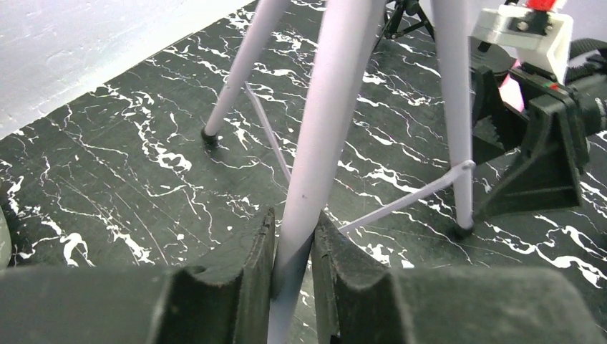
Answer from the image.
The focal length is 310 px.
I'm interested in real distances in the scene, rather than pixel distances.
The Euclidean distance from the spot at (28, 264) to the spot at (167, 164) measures 0.15 metres.
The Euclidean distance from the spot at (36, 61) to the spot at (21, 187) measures 0.16 metres.
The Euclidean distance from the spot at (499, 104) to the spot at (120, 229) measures 0.40 metres.
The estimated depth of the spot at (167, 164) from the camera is 0.36 metres.
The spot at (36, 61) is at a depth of 0.37 metres.
